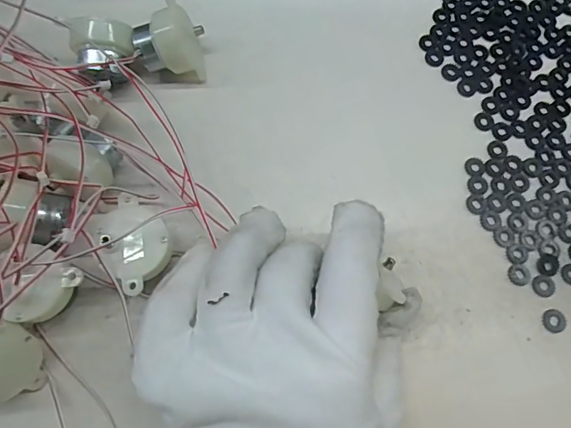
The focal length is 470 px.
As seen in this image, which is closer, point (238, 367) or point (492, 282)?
point (238, 367)

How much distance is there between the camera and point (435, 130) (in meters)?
0.252

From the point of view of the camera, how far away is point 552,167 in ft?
0.800

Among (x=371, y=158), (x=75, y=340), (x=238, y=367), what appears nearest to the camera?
(x=238, y=367)

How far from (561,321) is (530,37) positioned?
0.529 feet

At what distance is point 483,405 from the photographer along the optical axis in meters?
0.209

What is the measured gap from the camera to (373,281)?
0.179 m

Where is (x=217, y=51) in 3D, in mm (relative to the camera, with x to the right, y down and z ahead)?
(-38, -91, 265)

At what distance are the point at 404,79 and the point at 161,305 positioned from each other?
0.178 metres

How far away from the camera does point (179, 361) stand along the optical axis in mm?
170

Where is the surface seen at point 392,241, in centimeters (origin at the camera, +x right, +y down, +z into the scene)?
(5.3, 1.4, 23.3)

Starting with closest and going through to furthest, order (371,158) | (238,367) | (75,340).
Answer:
(238,367) → (75,340) → (371,158)

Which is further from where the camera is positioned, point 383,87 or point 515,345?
point 383,87

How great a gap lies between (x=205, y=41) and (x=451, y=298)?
19.0cm

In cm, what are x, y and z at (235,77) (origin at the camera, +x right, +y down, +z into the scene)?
(-2.8, -7.6, 26.2)

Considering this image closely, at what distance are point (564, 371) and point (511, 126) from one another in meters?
0.126

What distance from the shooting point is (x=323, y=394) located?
0.527 ft

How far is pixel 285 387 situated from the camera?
16.2 cm

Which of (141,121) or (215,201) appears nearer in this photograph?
(215,201)

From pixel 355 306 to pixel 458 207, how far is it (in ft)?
0.324

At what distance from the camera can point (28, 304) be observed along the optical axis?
199 mm

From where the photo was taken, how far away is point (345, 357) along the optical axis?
0.164m

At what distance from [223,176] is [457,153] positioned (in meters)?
0.124
